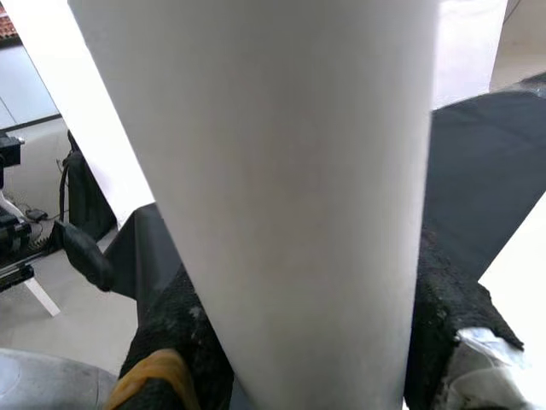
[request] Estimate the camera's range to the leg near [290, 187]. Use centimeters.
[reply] About 4.6 centimetres.
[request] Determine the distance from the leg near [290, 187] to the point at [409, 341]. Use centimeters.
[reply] Roughly 3.9 centimetres in a straight line.
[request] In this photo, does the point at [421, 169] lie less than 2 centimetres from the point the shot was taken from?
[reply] No.
